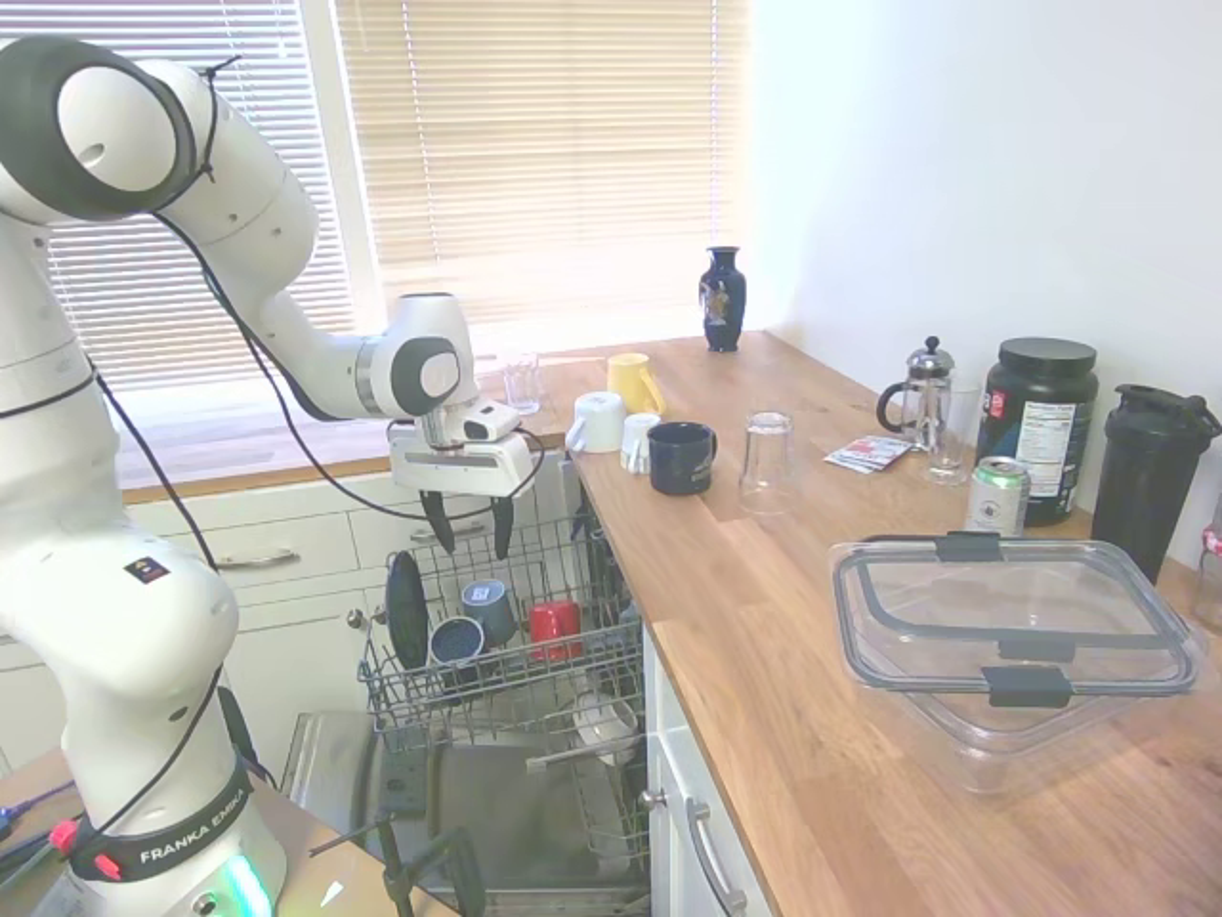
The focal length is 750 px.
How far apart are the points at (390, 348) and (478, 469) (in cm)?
20.3
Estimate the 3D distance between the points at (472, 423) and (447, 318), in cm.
12.7
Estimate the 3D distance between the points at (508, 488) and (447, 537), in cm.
15.2
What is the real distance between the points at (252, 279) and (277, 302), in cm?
11.8
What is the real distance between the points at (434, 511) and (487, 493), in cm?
9.7
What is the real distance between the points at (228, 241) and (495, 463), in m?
0.40
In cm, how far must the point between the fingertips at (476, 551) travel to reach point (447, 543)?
4.2
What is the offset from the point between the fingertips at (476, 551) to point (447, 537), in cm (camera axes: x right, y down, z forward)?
-4.0, -1.8, 0.6
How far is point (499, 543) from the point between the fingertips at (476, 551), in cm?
5.4
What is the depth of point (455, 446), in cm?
93.5
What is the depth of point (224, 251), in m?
0.62
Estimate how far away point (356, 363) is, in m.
0.81
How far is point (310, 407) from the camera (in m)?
0.85
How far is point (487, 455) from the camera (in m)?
0.93
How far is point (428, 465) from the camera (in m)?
0.97
